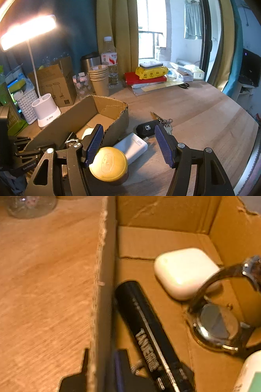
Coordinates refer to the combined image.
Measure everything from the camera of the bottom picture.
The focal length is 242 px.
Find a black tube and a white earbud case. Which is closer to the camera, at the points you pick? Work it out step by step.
Black tube: pixel (150, 338), depth ≈ 13.6 cm
White earbud case: pixel (183, 273), depth ≈ 17.3 cm
Compare the depths: 13.6 < 17.3
Closer to the camera: black tube
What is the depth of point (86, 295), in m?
0.185
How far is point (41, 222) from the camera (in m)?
0.258
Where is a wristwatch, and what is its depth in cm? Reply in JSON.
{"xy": [214, 324], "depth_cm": 15.5}
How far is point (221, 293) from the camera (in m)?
0.186
